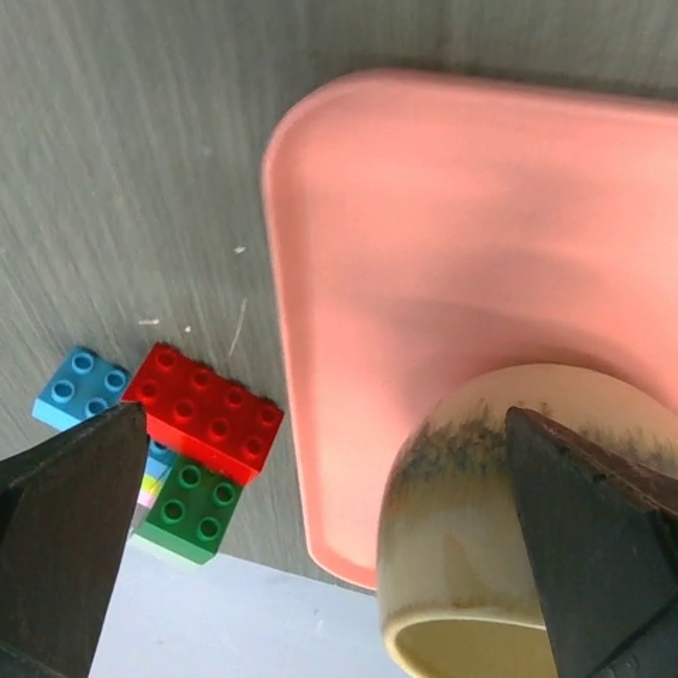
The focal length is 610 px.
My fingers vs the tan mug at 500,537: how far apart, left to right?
Roughly 0.043 m right.
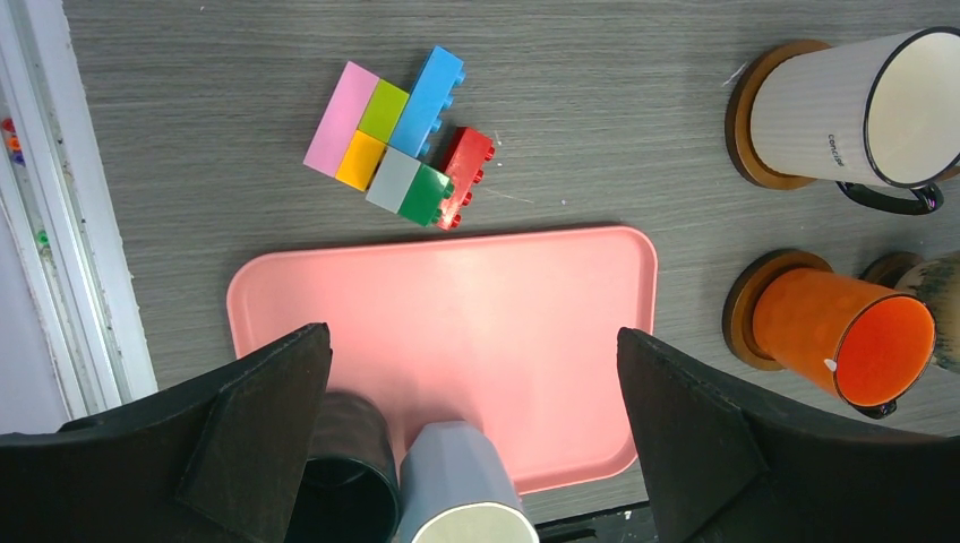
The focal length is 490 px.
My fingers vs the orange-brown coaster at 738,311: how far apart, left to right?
Roughly 0.219 m right.
